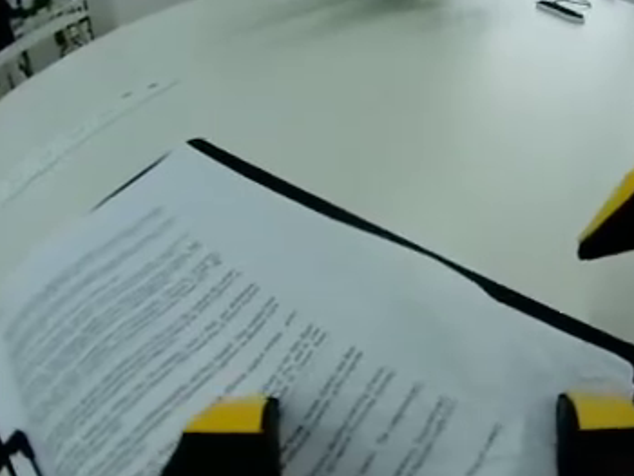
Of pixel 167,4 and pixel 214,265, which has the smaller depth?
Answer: pixel 214,265
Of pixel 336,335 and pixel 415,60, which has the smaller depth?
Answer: pixel 336,335
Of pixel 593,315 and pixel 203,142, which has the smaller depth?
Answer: pixel 593,315
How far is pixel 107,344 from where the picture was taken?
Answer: 15.5cm
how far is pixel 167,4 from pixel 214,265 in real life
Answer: 286.4cm
